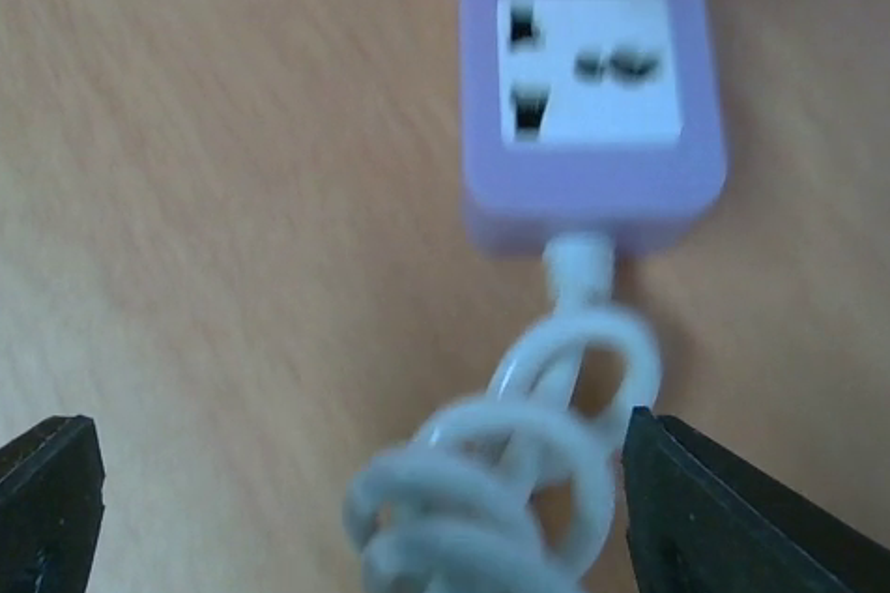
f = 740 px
gripper-frame vertical shift to the purple socket block located at x=595, y=109	up: 2.6 cm
the purple socket block located at x=595, y=109 L-R distance from jaws	right: 4.5 cm
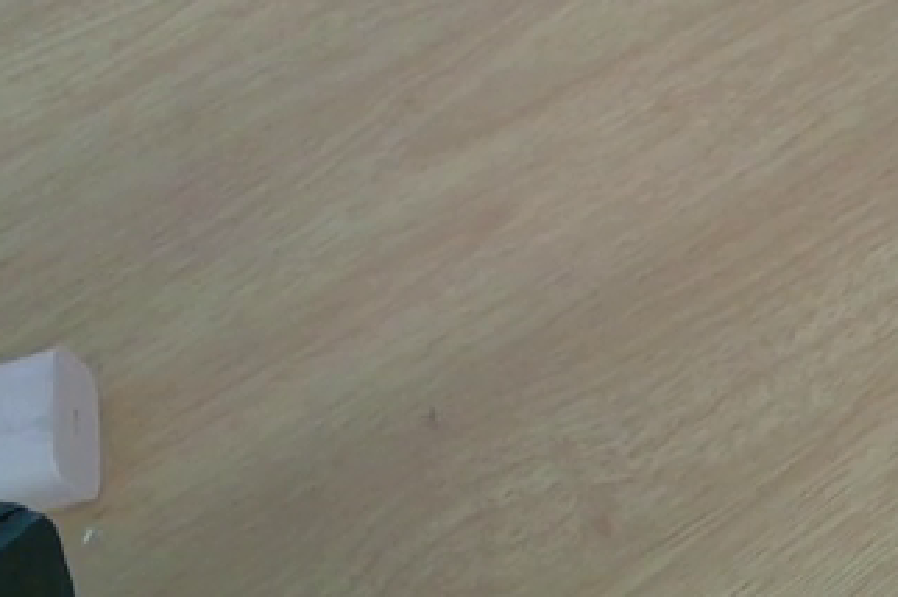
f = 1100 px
the pink plug located at x=1, y=436 L-R distance from jaws	left: 15.5 cm
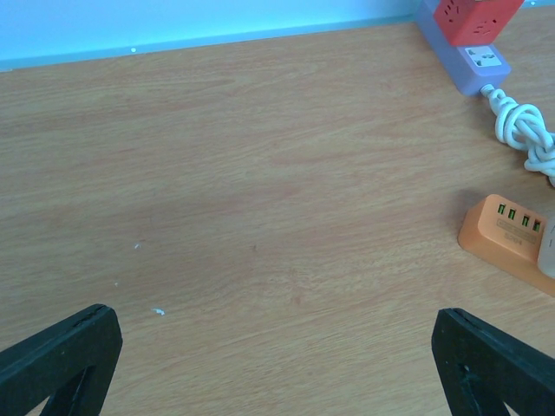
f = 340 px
the orange socket strip located at x=512, y=234 L-R distance from jaws	right: 19.9 cm
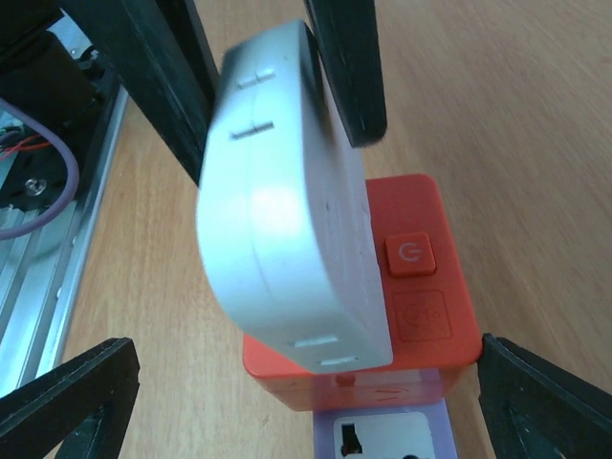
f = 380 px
the red socket block located at x=422, y=306 L-R distance from jaws	right: 2.9 cm
